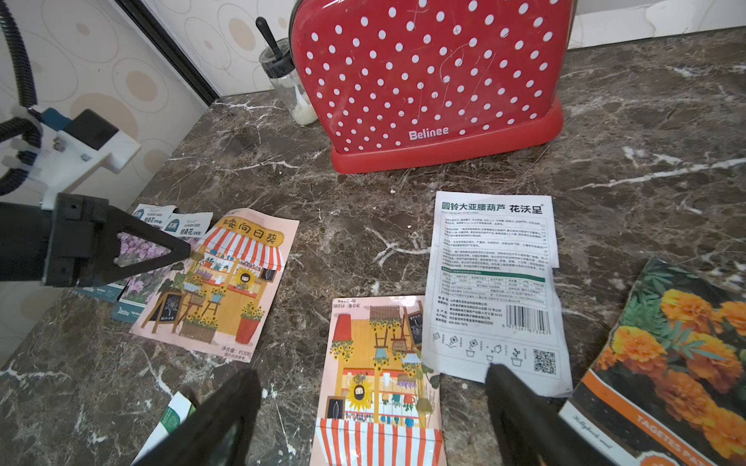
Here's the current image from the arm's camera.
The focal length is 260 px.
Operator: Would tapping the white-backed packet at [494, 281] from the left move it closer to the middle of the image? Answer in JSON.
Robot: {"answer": "no"}
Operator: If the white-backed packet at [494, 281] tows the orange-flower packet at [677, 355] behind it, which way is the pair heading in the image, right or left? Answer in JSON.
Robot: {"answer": "left"}
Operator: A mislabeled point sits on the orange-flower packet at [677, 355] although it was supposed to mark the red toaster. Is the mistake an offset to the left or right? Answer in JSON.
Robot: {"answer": "right"}
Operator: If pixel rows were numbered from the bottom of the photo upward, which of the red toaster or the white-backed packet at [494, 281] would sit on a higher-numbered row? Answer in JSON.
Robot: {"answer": "the red toaster"}
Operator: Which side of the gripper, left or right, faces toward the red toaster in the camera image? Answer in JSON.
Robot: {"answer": "right"}
